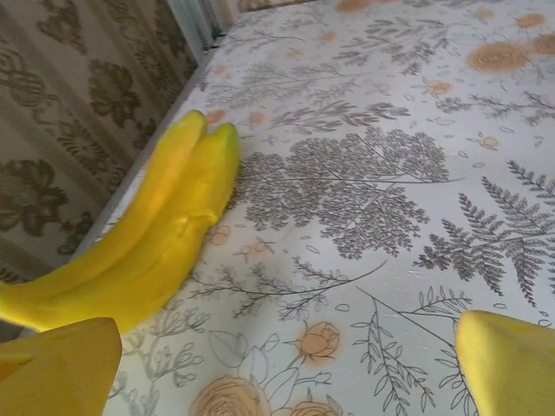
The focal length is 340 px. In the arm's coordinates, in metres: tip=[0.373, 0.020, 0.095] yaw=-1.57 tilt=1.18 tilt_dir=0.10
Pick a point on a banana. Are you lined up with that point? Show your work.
Banana: at (165, 235)
Going straight down, the gripper lands at: (327, 395)
Error right in the picture: about -0.082 m
Error up in the picture: about 0.081 m
Picture right, in the arm's axes = (cos(yaw), sin(yaw)) = (cos(-1.57), sin(-1.57)) = (0.001, -1.000)
Picture up, in the arm's axes = (-sin(yaw), cos(yaw)) = (1.000, 0.001)
Move = error right * picture right + error up * picture up = -0.082 * (0.001, -1.000) + 0.081 * (1.000, 0.001) = (0.081, 0.082) m
New position = tip + move = (0.373, 0.020) + (0.081, 0.082) = (0.454, 0.102) m
Distance to move = sqrt(0.081^2 + 0.082^2) = 0.115 m
Lined up (within 0.02 m)? 0.115 >= 0.02, so no
